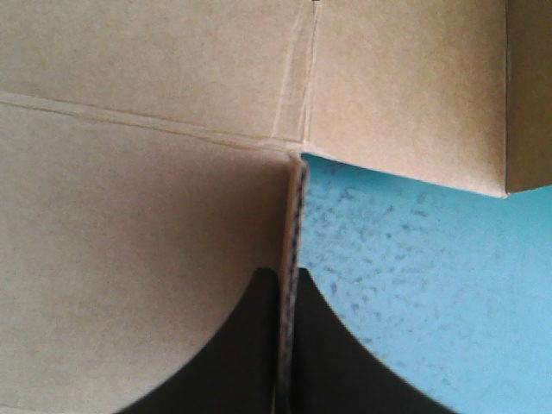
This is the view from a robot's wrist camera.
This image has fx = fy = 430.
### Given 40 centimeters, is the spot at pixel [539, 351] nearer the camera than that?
Yes

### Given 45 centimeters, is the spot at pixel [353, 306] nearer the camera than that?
Yes

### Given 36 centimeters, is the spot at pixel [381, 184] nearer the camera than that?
Yes

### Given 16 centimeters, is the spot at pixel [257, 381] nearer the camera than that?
Yes

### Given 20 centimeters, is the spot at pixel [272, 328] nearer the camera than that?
Yes

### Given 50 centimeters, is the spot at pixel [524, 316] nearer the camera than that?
Yes

